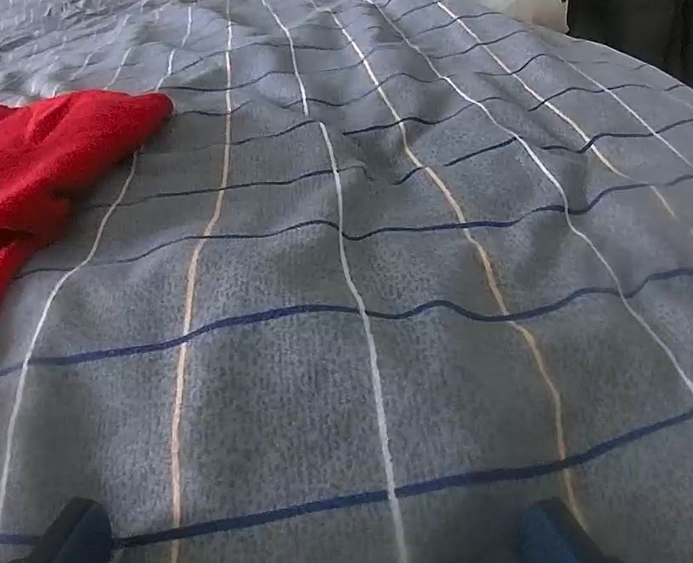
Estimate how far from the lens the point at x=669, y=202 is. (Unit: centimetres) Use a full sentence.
The estimated depth of the point at x=669, y=202 from the camera is 19.4 centimetres.
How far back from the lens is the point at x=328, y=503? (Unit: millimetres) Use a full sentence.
The camera sees the point at x=328, y=503 at a depth of 102 millimetres.
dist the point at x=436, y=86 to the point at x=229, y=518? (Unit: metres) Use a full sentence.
The segment joining the point at x=436, y=86 and the point at x=229, y=518 has a length of 0.279 metres.
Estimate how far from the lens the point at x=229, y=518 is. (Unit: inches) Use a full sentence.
The point at x=229, y=518 has a depth from the camera of 3.9 inches.
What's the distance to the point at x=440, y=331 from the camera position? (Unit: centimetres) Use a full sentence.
The point at x=440, y=331 sits 13.7 centimetres from the camera.
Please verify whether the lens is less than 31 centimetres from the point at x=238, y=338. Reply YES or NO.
YES
